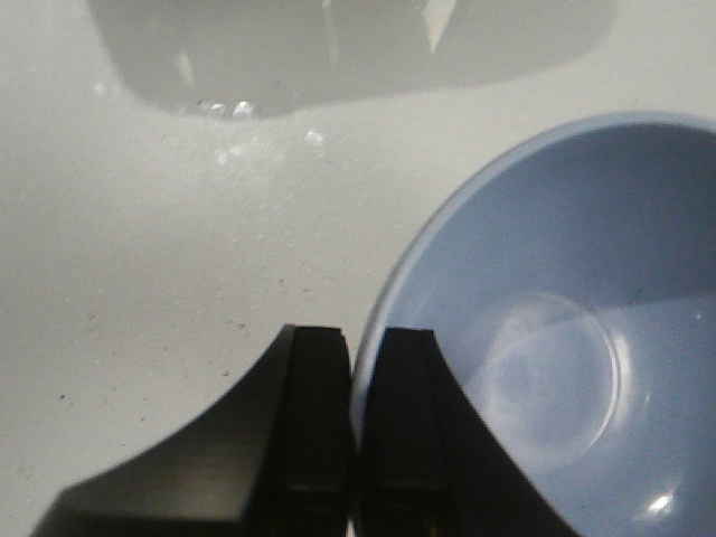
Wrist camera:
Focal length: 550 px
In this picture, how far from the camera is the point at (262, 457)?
~2.8 inches
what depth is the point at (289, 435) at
~3.2 inches
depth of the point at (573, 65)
~11.9 inches
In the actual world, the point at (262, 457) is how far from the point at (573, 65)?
~11.5 inches
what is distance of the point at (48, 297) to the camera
~10.4 inches
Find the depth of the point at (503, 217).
~5.8 inches
